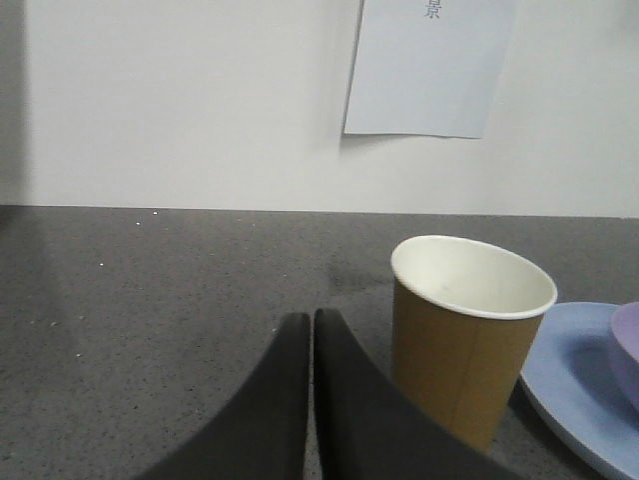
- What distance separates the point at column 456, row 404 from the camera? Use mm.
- roughly 273mm
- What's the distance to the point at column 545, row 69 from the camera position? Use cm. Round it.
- roughly 66cm
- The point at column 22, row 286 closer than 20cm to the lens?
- no
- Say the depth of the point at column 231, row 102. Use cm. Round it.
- roughly 62cm
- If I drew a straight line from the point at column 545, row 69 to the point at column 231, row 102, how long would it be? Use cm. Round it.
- roughly 42cm
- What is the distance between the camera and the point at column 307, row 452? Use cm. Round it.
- roughly 31cm
